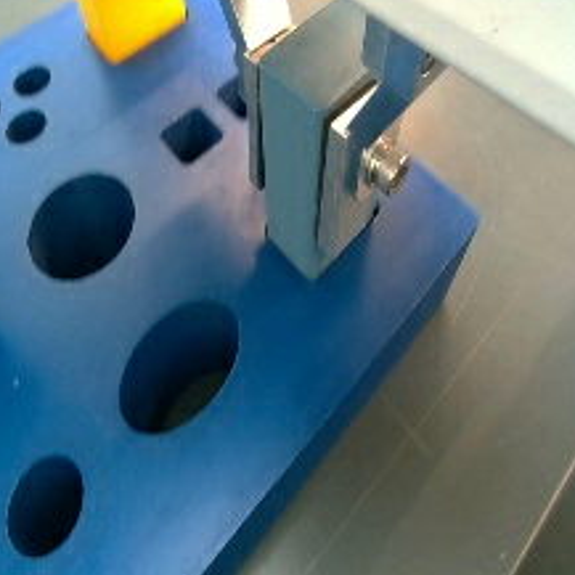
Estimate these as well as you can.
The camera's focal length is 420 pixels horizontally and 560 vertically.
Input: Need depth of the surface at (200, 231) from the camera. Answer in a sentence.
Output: The distance between the camera and the surface at (200, 231) comes out to 169 millimeters.
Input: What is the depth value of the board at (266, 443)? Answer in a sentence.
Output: The range from the camera to the board at (266, 443) is 135 millimeters.
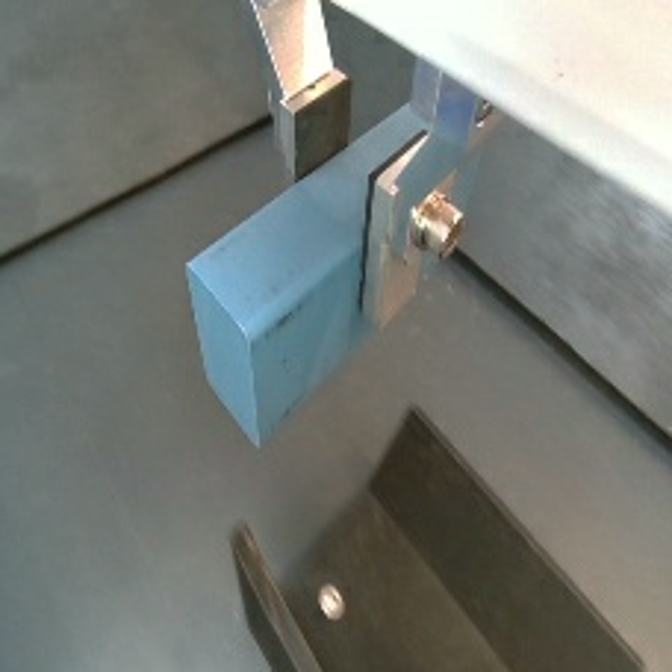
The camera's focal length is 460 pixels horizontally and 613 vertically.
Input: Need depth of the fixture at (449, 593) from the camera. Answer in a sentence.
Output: The distance between the camera and the fixture at (449, 593) comes out to 213 millimeters.
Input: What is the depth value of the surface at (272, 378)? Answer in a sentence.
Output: The range from the camera to the surface at (272, 378) is 123 millimeters.
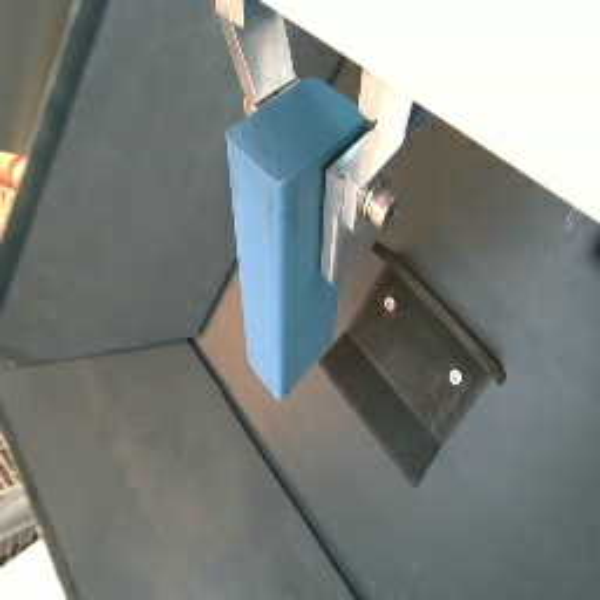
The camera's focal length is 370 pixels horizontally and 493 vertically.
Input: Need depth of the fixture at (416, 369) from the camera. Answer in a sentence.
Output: The distance between the camera and the fixture at (416, 369) comes out to 342 millimeters.
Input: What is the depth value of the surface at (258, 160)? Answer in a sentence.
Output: The range from the camera to the surface at (258, 160) is 110 millimeters.
